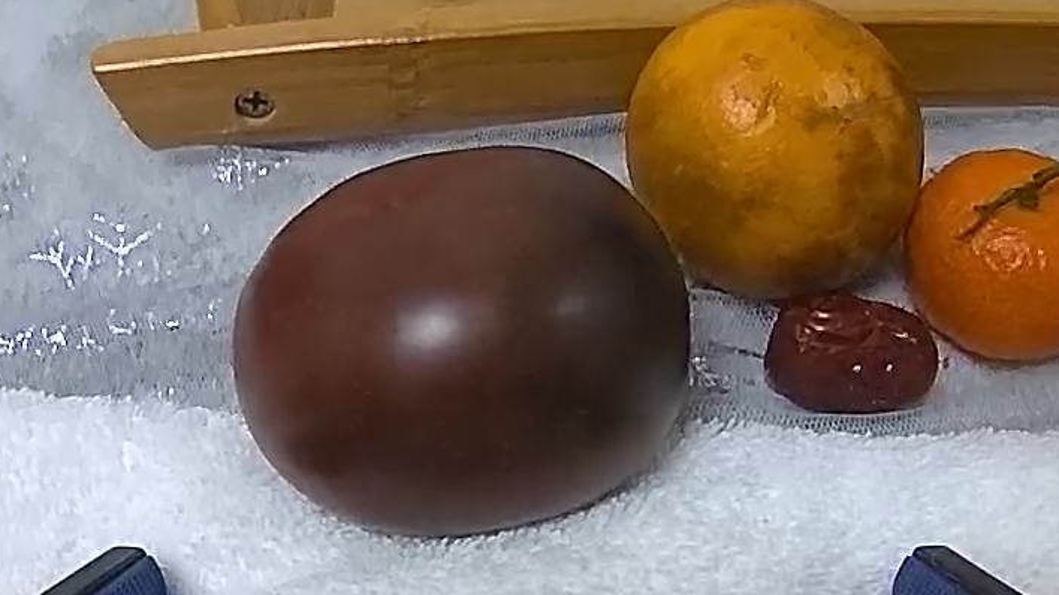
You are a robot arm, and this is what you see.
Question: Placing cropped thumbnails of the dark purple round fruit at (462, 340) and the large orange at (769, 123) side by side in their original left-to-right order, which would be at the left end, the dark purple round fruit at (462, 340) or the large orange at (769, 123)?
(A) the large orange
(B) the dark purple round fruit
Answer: B

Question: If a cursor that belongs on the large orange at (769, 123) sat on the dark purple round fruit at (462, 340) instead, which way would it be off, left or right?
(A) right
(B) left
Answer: B

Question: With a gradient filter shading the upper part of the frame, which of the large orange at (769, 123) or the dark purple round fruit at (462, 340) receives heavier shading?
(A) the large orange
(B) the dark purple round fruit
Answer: A

